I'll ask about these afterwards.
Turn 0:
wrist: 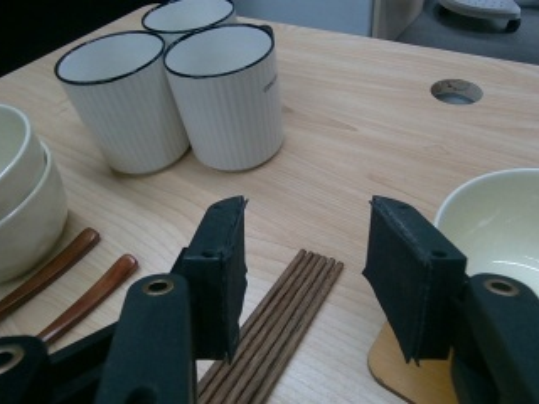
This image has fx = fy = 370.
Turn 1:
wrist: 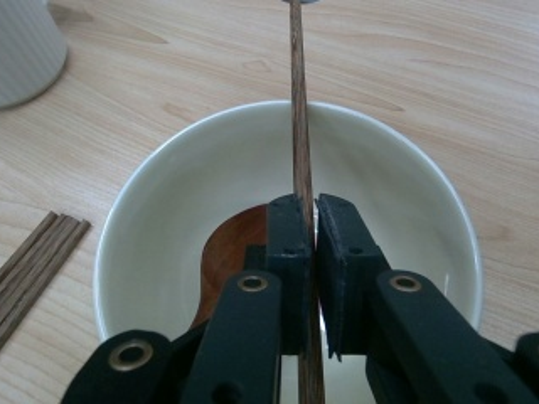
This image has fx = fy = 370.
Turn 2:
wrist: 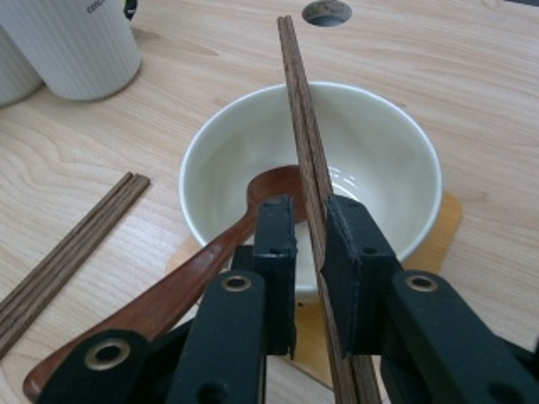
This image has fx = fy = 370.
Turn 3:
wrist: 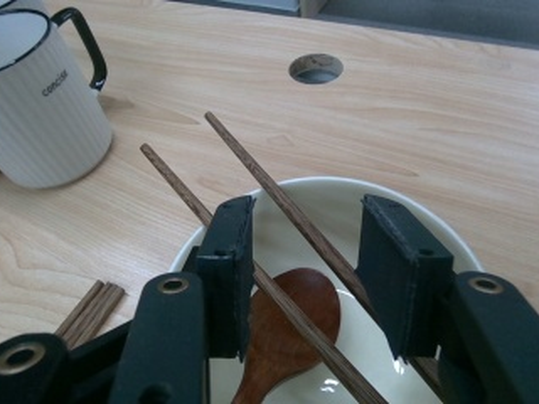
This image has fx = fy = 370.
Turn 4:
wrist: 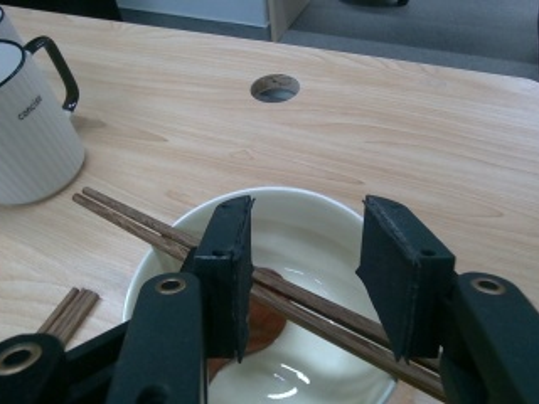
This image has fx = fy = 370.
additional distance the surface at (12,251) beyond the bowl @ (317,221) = 7.5 cm
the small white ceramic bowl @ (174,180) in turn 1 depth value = 14.4 cm
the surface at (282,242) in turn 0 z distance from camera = 26.4 cm
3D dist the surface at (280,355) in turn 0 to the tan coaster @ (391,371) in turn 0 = 6.1 cm
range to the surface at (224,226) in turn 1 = 16.0 cm
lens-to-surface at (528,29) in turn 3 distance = 134.6 cm
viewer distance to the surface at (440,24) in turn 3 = 143.1 cm
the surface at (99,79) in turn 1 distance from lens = 25.6 cm
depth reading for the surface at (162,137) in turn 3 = 30.1 cm
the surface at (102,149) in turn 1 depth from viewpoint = 22.7 cm
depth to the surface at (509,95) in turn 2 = 27.9 cm
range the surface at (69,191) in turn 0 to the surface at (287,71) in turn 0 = 26.8 cm
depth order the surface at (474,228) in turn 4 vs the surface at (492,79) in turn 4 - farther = the surface at (492,79) in turn 4
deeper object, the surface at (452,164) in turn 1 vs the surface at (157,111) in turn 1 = the surface at (157,111) in turn 1
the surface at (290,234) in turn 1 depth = 8.5 cm
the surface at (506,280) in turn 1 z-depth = 17.4 cm
